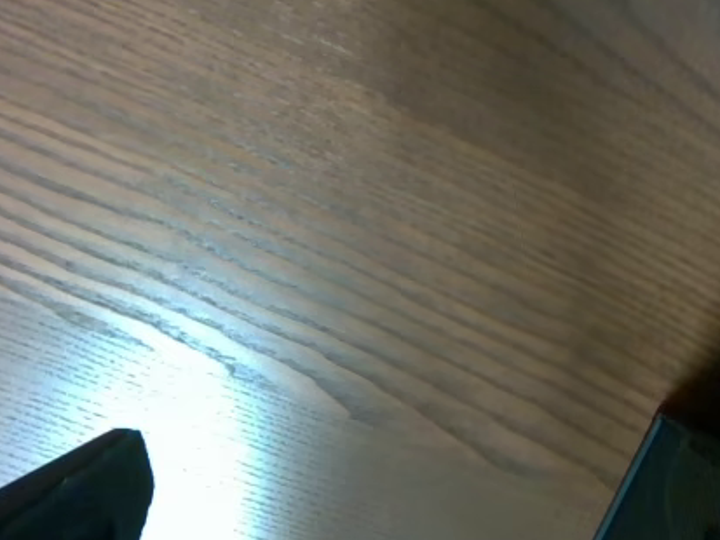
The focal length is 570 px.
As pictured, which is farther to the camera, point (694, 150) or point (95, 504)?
point (694, 150)

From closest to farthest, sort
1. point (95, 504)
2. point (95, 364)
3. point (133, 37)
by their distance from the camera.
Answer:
point (95, 504) → point (133, 37) → point (95, 364)

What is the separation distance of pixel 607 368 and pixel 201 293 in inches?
7.90

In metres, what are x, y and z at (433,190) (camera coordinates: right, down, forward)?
(0.034, -0.036, 0.259)

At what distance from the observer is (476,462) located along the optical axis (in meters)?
0.28

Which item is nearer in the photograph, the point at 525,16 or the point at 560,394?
the point at 525,16

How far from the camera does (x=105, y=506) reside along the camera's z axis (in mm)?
87

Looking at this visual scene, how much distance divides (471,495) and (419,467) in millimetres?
32

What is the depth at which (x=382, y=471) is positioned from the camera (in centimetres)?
28.0

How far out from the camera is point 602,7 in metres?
0.25

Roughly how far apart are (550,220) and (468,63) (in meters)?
0.08

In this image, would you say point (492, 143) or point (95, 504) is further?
point (492, 143)

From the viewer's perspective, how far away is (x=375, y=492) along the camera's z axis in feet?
0.93

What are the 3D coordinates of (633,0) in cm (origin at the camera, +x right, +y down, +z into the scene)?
(12.7, -12.5, 24.9)

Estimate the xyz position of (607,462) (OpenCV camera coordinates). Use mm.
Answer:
(129, 101, 286)

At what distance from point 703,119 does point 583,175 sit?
66mm

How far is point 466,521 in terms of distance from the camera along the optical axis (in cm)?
28.7

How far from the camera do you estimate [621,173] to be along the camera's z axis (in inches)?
10.30

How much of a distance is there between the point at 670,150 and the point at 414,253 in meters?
0.13

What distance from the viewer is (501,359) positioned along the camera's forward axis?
0.27 m

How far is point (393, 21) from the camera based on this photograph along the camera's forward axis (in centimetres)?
24.6

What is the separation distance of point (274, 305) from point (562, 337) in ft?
0.46

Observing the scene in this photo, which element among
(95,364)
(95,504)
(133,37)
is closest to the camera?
(95,504)
